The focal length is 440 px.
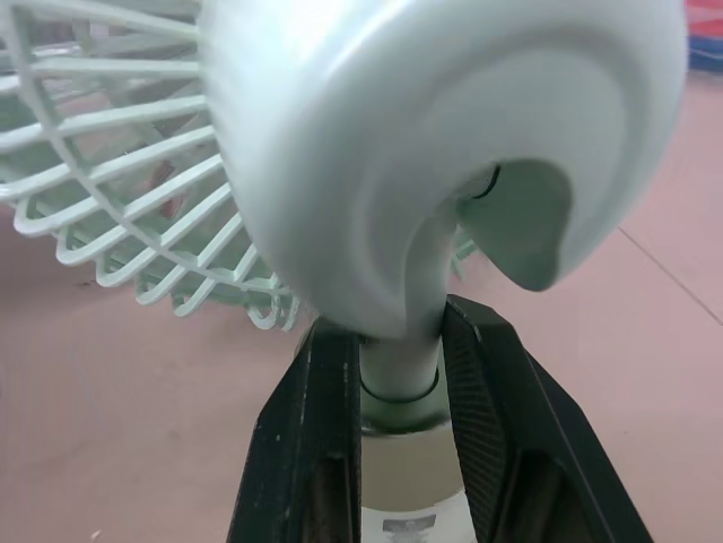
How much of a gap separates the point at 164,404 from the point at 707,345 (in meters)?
0.27

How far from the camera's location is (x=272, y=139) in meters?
0.06

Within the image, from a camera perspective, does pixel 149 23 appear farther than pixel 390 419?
No

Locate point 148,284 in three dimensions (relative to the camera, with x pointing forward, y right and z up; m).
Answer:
(0.079, -0.038, -0.002)

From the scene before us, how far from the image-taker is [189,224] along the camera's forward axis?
0.08 meters

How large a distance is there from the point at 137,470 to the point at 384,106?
0.657 feet

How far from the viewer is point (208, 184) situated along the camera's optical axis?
76 mm

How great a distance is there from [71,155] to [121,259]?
0.02m

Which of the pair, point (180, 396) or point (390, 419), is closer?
point (390, 419)

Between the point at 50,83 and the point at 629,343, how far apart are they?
0.824 ft

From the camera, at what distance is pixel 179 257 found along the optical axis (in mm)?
76

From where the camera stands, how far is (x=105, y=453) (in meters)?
0.20

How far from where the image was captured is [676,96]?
0.06 m

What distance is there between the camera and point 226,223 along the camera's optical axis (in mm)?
80

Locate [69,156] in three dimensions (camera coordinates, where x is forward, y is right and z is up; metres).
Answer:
(0.065, -0.043, 0.017)

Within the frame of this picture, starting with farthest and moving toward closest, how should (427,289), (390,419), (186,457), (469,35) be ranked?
(186,457) → (390,419) → (427,289) → (469,35)

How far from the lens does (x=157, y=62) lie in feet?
0.21

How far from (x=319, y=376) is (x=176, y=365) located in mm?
180

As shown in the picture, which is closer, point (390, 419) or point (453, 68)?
point (453, 68)

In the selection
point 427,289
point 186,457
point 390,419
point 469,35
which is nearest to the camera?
point 469,35

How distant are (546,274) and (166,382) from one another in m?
0.20

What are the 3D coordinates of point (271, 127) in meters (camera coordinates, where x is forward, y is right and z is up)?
(0.058, -0.012, 0.019)

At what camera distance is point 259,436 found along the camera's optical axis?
2.50 inches
